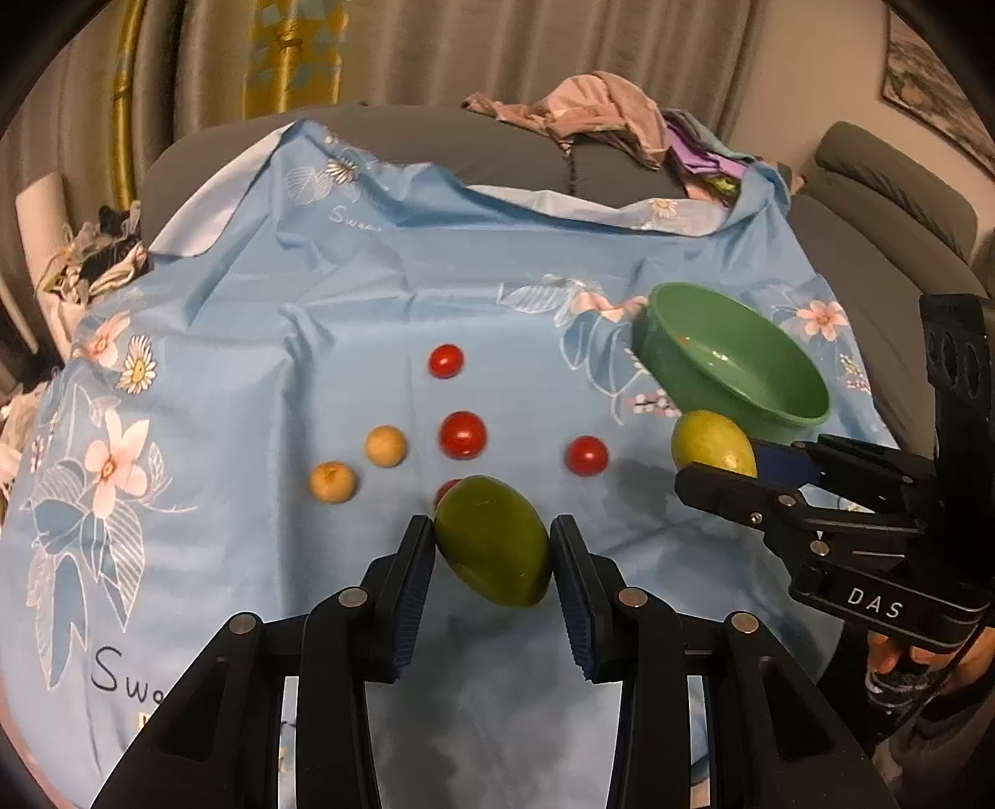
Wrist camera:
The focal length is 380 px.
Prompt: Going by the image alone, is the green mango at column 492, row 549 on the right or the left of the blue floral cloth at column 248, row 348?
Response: Right.

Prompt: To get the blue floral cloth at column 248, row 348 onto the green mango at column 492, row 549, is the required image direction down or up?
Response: Down.

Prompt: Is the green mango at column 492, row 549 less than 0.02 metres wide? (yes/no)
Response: No.

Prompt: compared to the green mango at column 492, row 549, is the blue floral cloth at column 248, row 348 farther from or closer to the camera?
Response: Farther.

